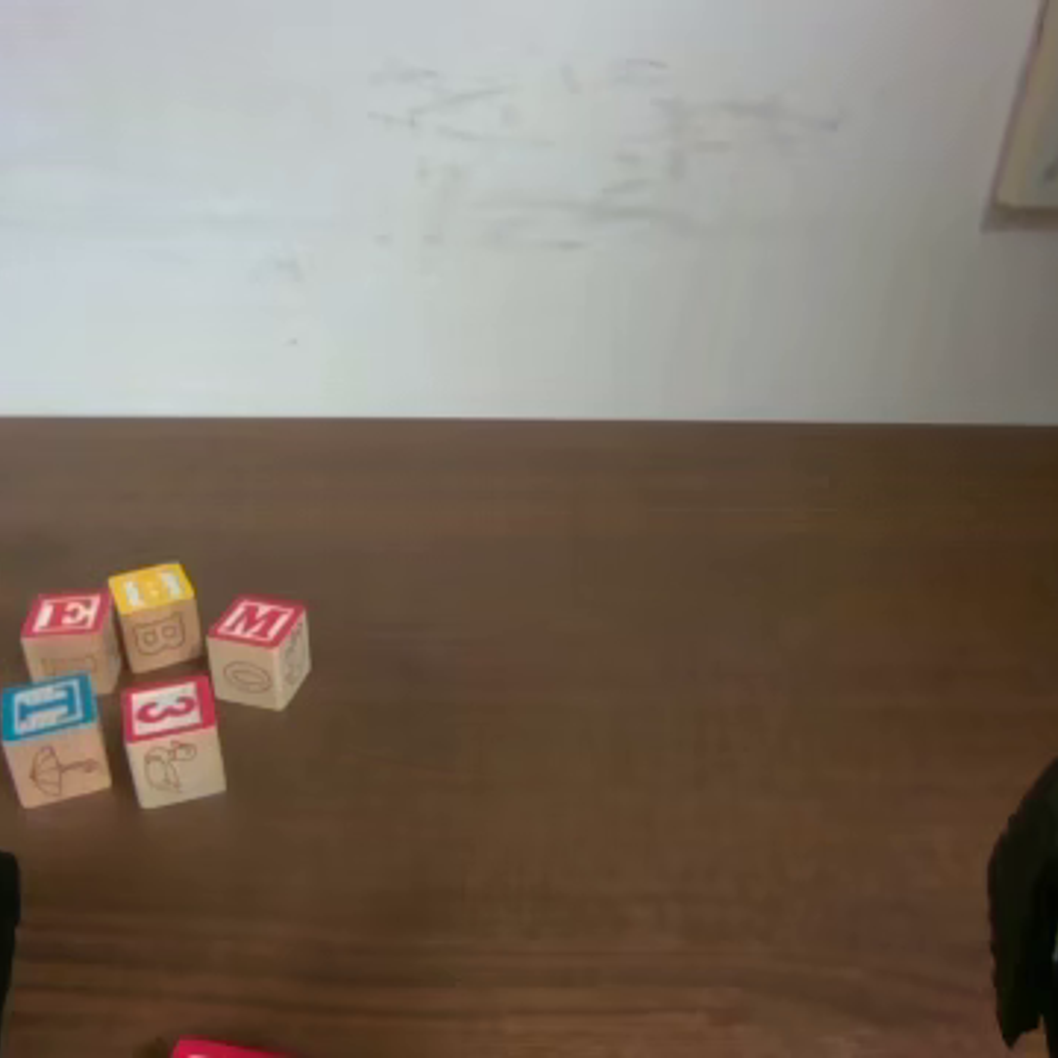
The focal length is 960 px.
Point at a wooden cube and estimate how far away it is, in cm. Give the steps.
Location: (54, 747)
Endpoints: (41, 684), (64, 797)
Span in the image = √((64 - 41)² + (797 - 684)²) = 115 px
Actual span ≈ 4.0 cm
Distance from the camera = focal length · actual span / span in the image = 960 · 4.0 / 115 = 33.4 cm
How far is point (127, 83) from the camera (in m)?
0.532
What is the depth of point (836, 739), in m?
0.364
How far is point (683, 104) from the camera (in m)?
0.537
